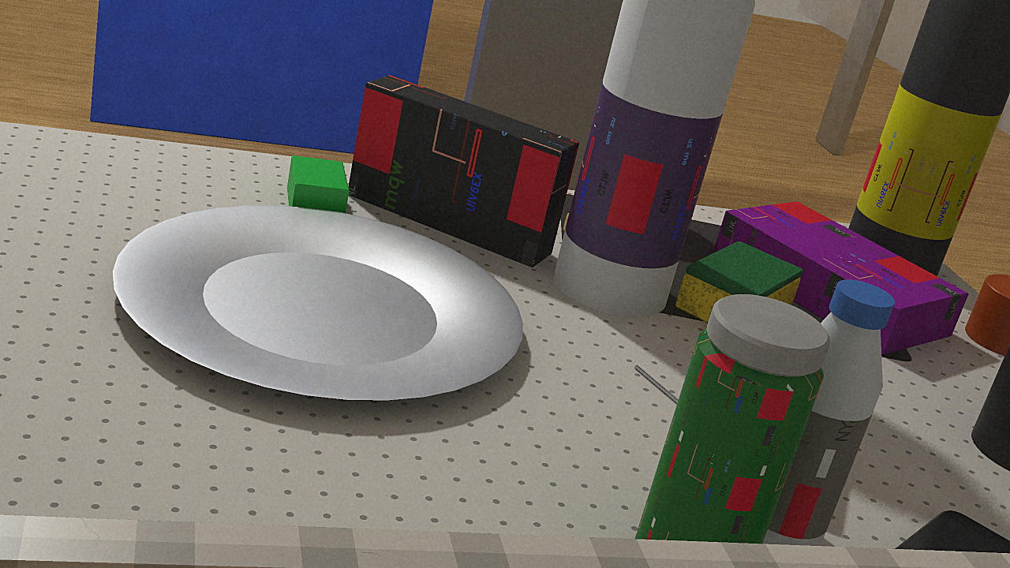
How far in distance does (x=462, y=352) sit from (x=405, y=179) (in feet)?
0.767

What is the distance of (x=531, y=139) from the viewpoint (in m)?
0.937

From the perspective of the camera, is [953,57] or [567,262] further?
[953,57]

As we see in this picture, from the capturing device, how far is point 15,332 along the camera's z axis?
28.67 inches

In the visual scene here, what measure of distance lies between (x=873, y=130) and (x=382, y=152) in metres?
3.679

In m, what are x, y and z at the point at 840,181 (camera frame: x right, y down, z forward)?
(1.002, -0.307, 3.759)

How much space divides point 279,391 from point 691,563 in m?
0.370

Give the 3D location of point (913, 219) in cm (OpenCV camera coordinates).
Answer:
(35.3, -5.6, 108.9)

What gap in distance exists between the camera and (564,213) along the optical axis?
3.542 ft

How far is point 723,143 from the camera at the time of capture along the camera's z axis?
3.854 m

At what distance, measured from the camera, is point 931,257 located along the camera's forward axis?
110.8 cm

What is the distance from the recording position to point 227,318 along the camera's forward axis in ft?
2.582

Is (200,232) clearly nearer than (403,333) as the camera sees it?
No

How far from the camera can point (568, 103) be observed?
271.6 cm

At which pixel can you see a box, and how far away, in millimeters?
[461, 169], 963 millimeters

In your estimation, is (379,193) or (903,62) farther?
(903,62)

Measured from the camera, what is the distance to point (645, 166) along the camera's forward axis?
2.855ft

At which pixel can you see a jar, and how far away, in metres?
(736, 423), 0.590 metres

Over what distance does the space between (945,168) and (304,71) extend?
6.987 ft
